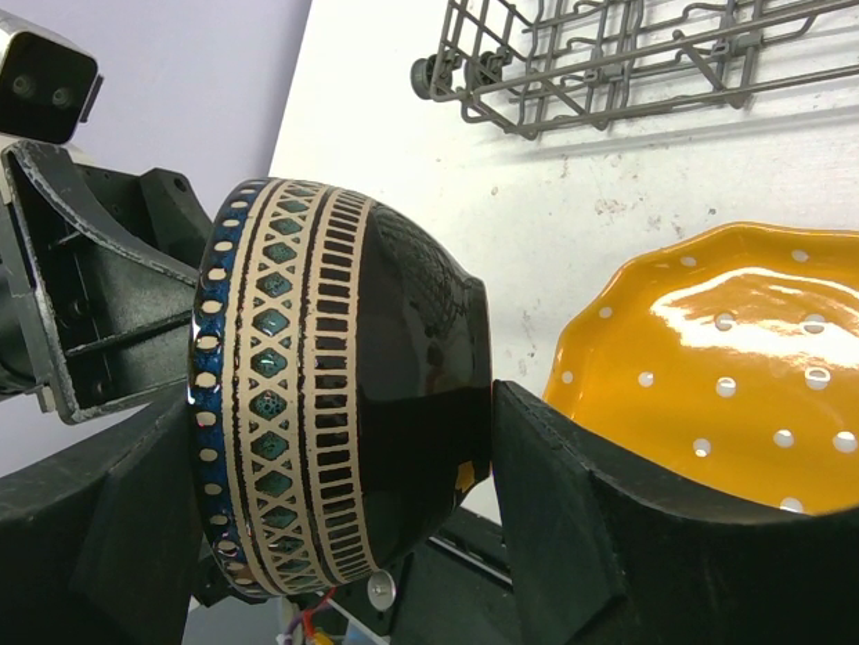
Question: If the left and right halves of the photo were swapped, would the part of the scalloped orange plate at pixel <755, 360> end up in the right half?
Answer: No.

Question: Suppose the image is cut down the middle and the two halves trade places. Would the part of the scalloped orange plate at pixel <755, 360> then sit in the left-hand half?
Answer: Yes.

